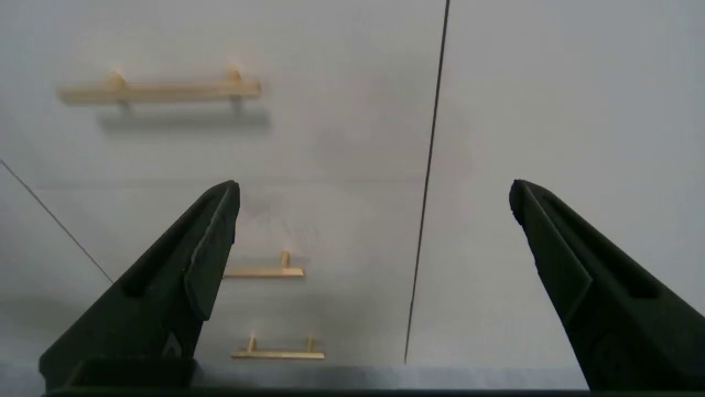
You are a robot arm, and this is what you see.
How far are point (144,171) and point (253,61) from each other? Use centimetres. Answer: The actual distance between point (144,171) and point (253,61) is close to 15.1 centimeters.
checking depth order, point (678,243) or point (517,364) nearer the camera? Answer: Out of point (678,243) and point (517,364), closest to the camera is point (678,243).
Estimate the camera's range to point (65,286). Use centimetres. Answer: From the lens, point (65,286) is about 45.5 centimeters away.
Please tell me the depth of point (253,61) as seen from the camera. Use centimetres. Answer: Along the camera's viewing axis, point (253,61) is 23.7 centimeters out.
Determine the additional camera distance of point (268,228) over point (144,171). Use centimetres. Answer: Depth-wise, point (268,228) exceeds point (144,171) by 4.8 centimeters.
